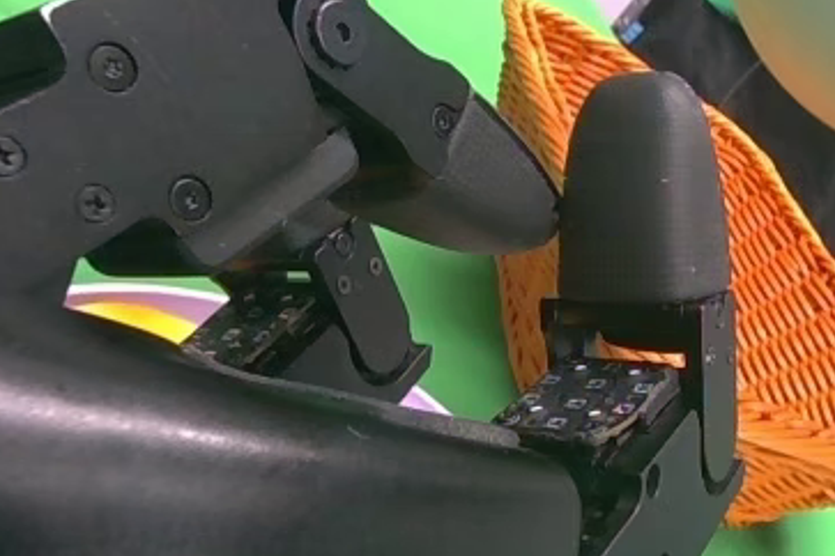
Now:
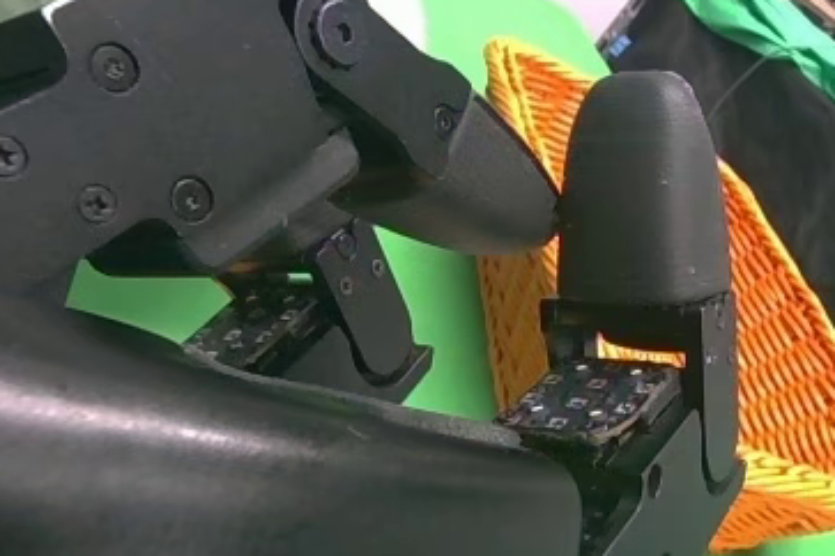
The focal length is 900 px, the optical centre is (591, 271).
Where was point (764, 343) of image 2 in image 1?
[786, 313]
